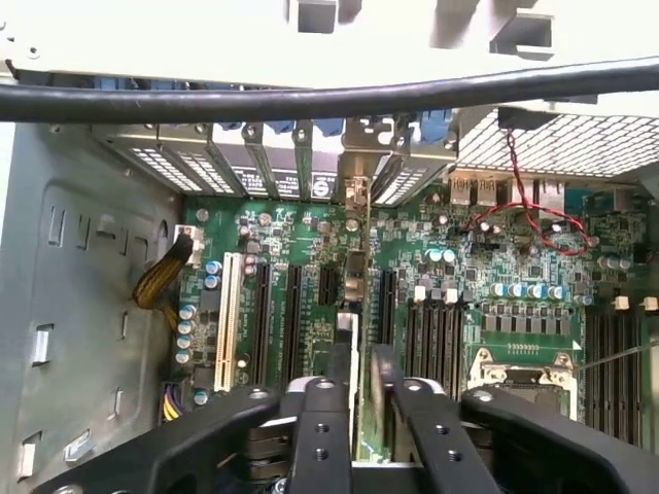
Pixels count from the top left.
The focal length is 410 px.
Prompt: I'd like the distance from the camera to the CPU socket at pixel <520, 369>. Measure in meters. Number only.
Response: 0.270

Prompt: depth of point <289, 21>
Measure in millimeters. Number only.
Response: 264

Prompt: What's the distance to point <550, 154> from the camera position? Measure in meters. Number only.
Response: 0.212

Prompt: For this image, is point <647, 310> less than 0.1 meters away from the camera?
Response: no

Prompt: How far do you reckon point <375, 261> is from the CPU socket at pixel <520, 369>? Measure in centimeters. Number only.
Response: 12.1

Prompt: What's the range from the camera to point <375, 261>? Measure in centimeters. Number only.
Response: 27.3

